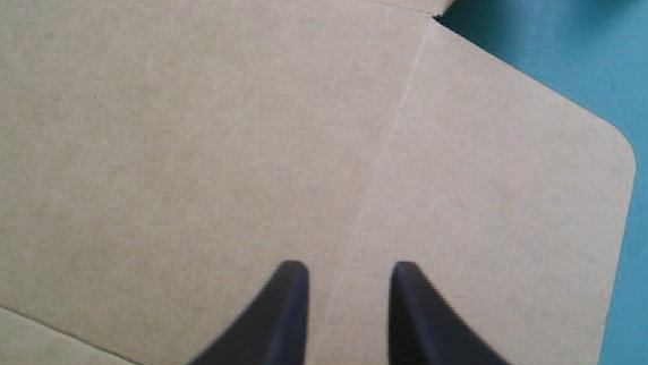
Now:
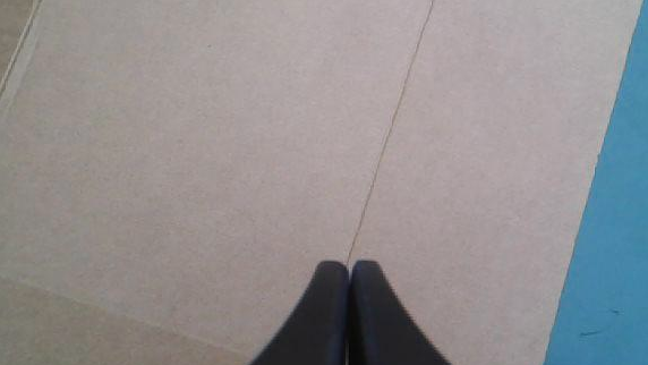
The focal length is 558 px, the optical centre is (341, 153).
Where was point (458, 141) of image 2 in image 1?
[526, 125]
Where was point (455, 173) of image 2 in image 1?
[528, 157]
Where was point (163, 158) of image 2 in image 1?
[208, 143]
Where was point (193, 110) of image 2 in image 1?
[242, 99]
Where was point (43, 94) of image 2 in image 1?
[89, 86]
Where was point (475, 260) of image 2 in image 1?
[562, 247]
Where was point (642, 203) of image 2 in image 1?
out of view
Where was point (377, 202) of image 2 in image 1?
[442, 186]
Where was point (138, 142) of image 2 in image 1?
[182, 129]
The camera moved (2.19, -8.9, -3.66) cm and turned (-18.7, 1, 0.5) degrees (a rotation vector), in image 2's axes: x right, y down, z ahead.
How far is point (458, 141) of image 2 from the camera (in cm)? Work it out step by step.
In image 1: (526, 125)
Lens distortion: small
With the camera's turn undone = (526, 125) rotated by (18.7, -1, -0.5) degrees = (527, -69)
Parallax in y = -69 - 141 = -210 px
Pixels from centre = -69 - 153 = -222 px
Depth = (focal length * move down - pixels from centre * move ahead) / parallax = (558 * (-8.9) - (-222) * (-3.66)) / (-210) = (-4966.2 - 812.52) / (-210) = -5778.72 / (-210) = 27.5 cm
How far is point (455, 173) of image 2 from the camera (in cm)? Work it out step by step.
In image 1: (528, 157)
Lens distortion: small
With the camera's turn undone = (528, 157) rotated by (18.7, -1, -0.5) degrees = (526, -33)
Parallax in y = -33 - 173 = -206 px
Pixels from centre = -33 - 153 = -186 px
Depth = (focal length * move down - pixels from centre * move ahead) / parallax = (558 * (-8.9) - (-186) * (-3.66)) / (-206) = (-4966.2 - 680.76) / (-206) = -5646.96 / (-206) = 27.4 cm
